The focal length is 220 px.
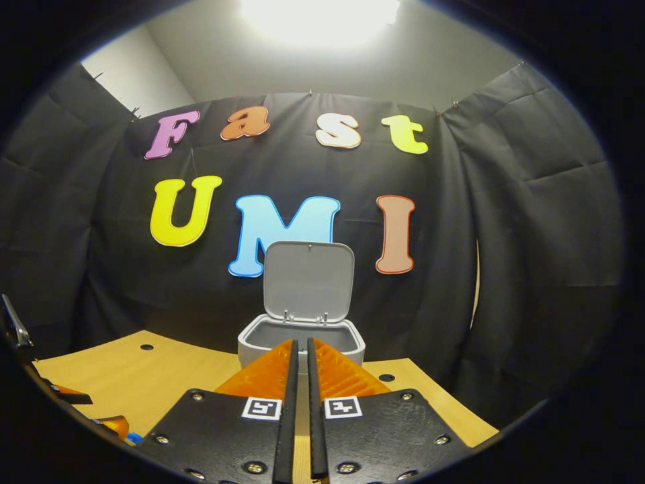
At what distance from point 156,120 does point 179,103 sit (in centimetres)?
23.6

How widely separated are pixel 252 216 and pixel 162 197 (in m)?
0.409

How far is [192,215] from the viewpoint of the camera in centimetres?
64.5

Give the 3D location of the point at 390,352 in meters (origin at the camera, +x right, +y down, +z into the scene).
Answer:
(0.276, 0.480, 0.700)

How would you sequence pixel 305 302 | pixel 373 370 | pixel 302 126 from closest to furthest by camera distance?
pixel 305 302
pixel 373 370
pixel 302 126

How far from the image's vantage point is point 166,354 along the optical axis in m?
0.510

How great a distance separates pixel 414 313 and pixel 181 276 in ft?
2.836

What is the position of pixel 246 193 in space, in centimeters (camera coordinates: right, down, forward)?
(-25.3, -19.0, 67.8)

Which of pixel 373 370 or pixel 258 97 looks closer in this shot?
pixel 373 370

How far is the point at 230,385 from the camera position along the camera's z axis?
7.5cm

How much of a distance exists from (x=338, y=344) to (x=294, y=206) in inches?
18.85

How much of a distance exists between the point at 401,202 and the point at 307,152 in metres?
0.393

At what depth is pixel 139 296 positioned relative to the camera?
601 millimetres

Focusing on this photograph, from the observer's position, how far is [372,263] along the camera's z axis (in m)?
0.686

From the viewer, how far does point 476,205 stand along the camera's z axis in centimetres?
66.6

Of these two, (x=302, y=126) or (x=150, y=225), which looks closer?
(x=150, y=225)

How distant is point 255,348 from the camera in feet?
0.865

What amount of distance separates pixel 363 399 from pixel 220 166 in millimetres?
844

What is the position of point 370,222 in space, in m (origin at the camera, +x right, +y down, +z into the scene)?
(0.159, -0.074, 0.690)

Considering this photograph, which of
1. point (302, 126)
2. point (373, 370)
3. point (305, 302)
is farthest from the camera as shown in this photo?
point (302, 126)

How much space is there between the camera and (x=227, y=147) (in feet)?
2.330

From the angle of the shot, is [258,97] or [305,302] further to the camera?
[258,97]

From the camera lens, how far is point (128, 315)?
0.590 metres
